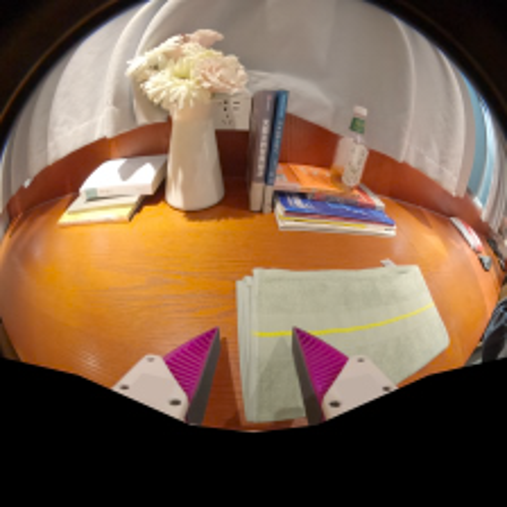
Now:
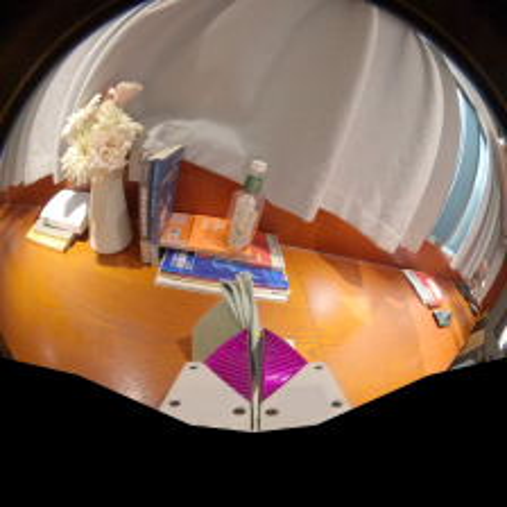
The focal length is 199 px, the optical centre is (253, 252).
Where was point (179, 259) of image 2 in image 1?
[295, 201]
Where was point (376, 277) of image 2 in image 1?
[437, 221]
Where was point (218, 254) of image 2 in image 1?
[332, 194]
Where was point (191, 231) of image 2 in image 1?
[296, 176]
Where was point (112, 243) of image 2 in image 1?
[206, 194]
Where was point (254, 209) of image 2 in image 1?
[364, 147]
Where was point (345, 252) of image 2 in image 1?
[410, 199]
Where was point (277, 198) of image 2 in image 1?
[371, 141]
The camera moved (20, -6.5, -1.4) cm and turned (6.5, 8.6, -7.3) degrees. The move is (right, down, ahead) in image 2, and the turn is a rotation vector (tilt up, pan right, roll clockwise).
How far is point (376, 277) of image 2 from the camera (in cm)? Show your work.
Same point in image 1: (437, 221)
Lens distortion: too large to triangulate
Depth ≈ 65.8 cm
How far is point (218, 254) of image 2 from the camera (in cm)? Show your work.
Same point in image 1: (332, 194)
Lens distortion: too large to triangulate
Depth ≈ 44.1 cm
